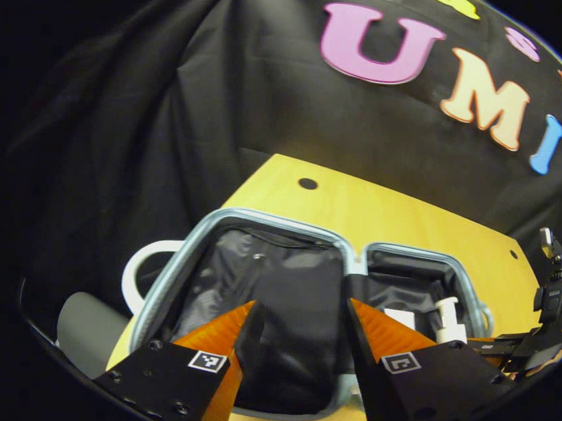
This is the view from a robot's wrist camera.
In the depth comparison of the surface at (414, 285) and the surface at (148, 229), the closer one is the surface at (414, 285).
The distance from the camera to the surface at (218, 110) comes out to five hundred ninety millimetres.
The estimated depth of the suitcase located at (255, 218) from the camera is three hundred twenty-two millimetres.
